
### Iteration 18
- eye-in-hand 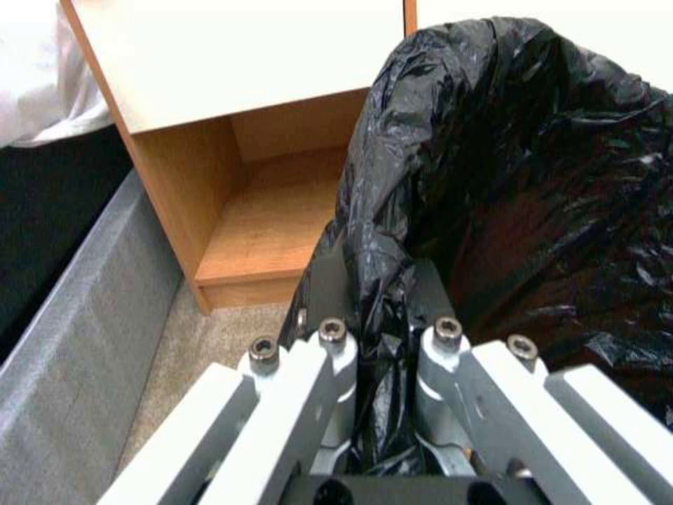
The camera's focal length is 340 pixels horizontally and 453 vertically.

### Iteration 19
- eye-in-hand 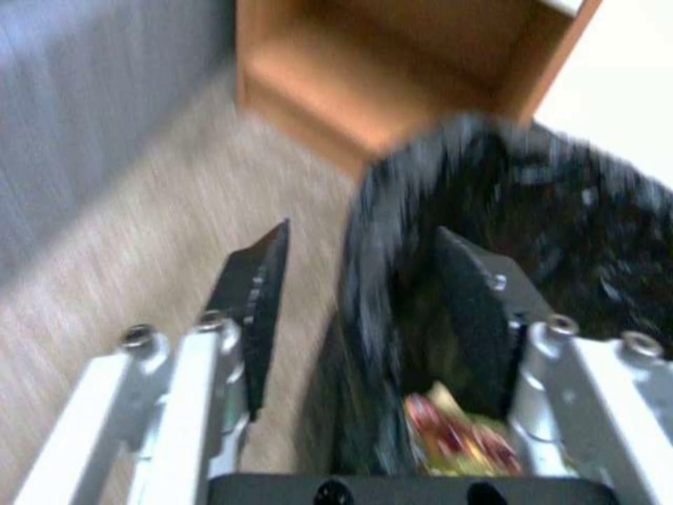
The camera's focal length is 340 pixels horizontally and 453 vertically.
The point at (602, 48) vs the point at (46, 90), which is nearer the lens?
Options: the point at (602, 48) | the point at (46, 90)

the point at (46, 90)

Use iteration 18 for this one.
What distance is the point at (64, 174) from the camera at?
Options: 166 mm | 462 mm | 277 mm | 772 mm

462 mm

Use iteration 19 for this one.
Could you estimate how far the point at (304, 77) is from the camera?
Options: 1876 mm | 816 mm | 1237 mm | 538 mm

538 mm

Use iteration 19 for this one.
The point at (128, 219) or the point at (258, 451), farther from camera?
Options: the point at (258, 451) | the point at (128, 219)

the point at (128, 219)

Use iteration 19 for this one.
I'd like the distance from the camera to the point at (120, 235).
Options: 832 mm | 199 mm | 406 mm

406 mm

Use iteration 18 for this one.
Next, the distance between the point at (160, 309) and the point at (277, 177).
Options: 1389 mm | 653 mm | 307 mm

307 mm

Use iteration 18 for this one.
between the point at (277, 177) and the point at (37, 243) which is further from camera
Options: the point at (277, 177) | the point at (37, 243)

the point at (277, 177)

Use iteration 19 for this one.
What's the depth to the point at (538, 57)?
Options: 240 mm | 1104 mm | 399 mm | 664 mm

399 mm

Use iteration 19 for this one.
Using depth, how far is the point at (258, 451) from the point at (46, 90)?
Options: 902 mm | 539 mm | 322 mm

322 mm

